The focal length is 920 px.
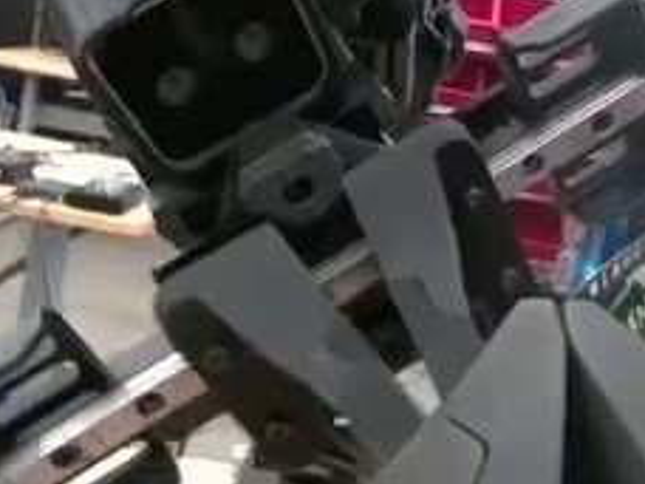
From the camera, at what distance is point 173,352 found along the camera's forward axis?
0.21 metres

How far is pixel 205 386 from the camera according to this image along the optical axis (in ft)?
0.66

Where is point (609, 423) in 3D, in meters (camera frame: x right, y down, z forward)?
(0.024, 0.015, 0.075)

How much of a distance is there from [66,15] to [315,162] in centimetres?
5.9

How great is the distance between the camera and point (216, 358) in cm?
19.2

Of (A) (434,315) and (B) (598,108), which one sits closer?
(A) (434,315)

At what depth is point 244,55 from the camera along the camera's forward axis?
0.20m

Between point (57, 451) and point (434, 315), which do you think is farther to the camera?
point (57, 451)

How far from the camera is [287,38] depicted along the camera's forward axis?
203mm

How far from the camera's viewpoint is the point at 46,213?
6.325ft

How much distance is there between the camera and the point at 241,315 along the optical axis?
0.607 ft

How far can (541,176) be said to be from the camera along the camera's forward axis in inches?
8.47

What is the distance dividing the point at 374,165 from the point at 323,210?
1.6 centimetres

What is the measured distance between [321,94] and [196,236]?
4.2cm

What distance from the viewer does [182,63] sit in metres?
0.20

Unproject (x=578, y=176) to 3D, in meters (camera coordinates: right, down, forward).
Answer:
(0.063, -0.016, 0.219)

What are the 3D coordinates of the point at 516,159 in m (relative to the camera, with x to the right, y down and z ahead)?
(0.046, -0.019, 0.211)

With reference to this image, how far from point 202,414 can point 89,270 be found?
3.85 meters

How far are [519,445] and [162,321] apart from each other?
0.429 ft

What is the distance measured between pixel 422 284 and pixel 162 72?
7.0 centimetres
